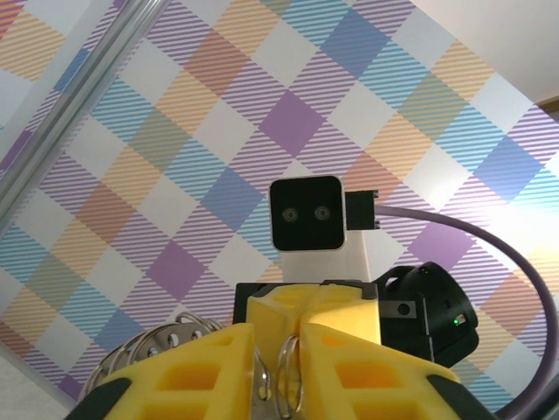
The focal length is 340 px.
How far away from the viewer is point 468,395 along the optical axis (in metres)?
0.058

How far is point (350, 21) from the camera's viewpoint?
59.5 centimetres

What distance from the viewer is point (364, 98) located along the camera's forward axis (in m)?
0.606

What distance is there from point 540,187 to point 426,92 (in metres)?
0.264

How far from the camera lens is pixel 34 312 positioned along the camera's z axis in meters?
0.680

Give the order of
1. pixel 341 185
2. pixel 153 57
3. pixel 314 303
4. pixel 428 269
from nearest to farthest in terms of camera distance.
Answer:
pixel 314 303, pixel 341 185, pixel 428 269, pixel 153 57

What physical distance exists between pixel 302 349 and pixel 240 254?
57.0 centimetres

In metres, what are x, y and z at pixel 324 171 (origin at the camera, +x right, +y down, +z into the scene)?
(0.091, -0.073, 0.624)

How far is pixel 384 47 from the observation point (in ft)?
1.952

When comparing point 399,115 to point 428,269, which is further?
point 399,115

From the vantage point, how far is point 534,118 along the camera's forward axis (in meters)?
0.590

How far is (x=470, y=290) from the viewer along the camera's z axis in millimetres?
629

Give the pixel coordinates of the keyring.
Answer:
[293, 377]

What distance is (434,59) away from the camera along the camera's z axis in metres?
0.590

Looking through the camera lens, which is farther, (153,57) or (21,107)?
(153,57)

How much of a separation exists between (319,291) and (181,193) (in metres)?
0.541

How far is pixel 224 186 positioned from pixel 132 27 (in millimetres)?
324

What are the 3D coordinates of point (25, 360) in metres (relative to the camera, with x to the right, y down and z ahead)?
(-0.504, 0.303, 0.687)
